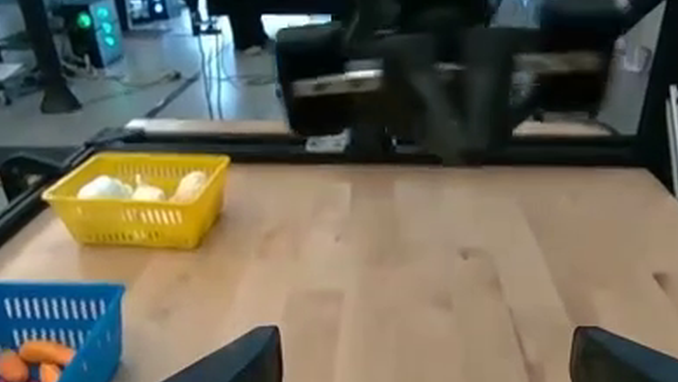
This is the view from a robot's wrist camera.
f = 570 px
I need to move sideways to line up with the blue plastic basket near (7, 313), and the move is 0.280 m to the left.
Along the tool axis, the blue plastic basket near (7, 313) sits beyond the tool tip by 0.274 m.
